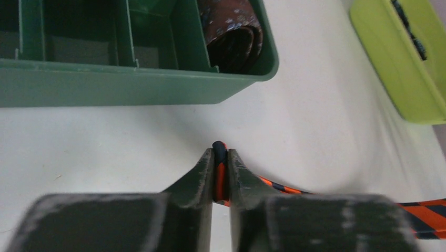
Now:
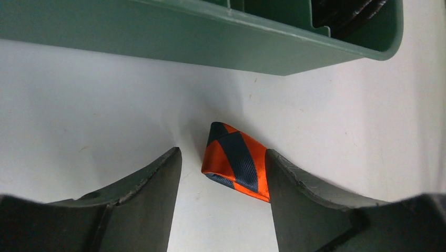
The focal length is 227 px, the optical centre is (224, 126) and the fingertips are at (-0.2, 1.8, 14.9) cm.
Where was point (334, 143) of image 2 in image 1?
[274, 151]
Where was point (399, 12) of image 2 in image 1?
[273, 47]
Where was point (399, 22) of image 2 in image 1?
[275, 54]
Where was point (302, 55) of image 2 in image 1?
[209, 87]
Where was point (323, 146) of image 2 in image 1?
[264, 154]
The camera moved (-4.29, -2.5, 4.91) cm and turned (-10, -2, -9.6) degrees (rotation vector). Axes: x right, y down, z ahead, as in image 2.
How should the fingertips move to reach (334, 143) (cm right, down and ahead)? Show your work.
Same point in image 1: (274, 151)
Lens distortion: small
Without the rotation = (274, 151) rotated by (10, 2, 9.6) degrees = (280, 120)
Parallax in x = 280 − 334 = -54 px
Pixels from centre = 280 − 224 = 56 px
Depth = (focal length × move right − pixels from centre × move ahead) / parallax = (227 × (-4.29) − 56 × 4.91) / (-54) = (-973.83 − 274.96) / (-54) = -1248.79 / (-54) = 23.1 cm
Right of the camera = (x − centre x) × depth / focal length = (334 − 224) × 23.1 / 227 = 11.2 cm
Down from the camera = (y − centre y) × depth / focal length = (143 − 126) × 23.1 / 227 = 1.7 cm
Offset = (right, down, depth) − fingertips = (11.2, 1.7, 23.1) − (-0.2, 1.8, 14.9) = (11.4, -0.1, 8.2) cm
Is that point where the fingertips would close? no
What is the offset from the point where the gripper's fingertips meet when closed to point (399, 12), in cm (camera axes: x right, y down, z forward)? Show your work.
Same point in image 1: (273, 47)
Lens distortion: small
Without the rotation = (273, 47) rotated by (10, 2, 9.6) degrees = (303, 10)
Parallax in x = 303 − 399 = -96 px
Pixels from centre = 303 − 224 = 79 px
Depth = (focal length × move right − pixels from centre × move ahead) / parallax = (227 × (-4.29) − 79 × 4.91) / (-96) = (-973.83 − 387.89) / (-96) = -1361.72 / (-96) = 14.2 cm
Right of the camera ≈ 11.1 cm
Down from the camera ≈ -7.3 cm
Offset = (right, down, depth) − fingertips = (11.1, -7.3, 14.2) − (-0.2, 1.8, 14.9) = (11.3, -9.1, -0.7) cm
Is that point where the fingertips would close? no
